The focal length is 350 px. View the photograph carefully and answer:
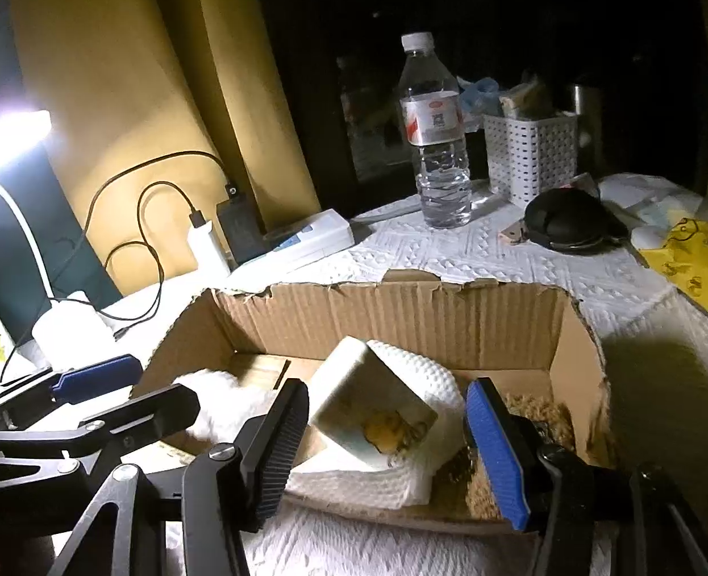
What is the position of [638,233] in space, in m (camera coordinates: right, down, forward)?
(0.294, -0.059, 0.273)

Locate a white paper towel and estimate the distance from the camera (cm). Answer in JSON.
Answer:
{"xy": [427, 376], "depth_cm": 20.0}

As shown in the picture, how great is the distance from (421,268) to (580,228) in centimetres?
16.3

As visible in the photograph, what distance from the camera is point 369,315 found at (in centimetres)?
22.5

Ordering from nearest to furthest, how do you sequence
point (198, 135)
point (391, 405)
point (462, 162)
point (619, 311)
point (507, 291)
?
point (391, 405), point (507, 291), point (619, 311), point (198, 135), point (462, 162)

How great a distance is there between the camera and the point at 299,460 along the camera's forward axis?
197 mm

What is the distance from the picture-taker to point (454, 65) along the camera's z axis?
39.8cm

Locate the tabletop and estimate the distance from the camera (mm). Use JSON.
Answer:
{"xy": [507, 262], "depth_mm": 314}

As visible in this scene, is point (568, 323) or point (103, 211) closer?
point (568, 323)

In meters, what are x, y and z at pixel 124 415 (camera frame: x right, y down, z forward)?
(-0.088, 0.047, 0.105)

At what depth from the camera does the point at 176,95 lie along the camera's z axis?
0.288 metres

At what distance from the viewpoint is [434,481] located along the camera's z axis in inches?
6.49

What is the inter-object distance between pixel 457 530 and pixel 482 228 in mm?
322

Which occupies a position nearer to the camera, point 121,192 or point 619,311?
point 619,311

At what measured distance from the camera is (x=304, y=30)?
13.17 inches

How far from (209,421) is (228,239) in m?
0.219

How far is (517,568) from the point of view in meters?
0.116

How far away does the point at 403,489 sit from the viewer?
15.0cm
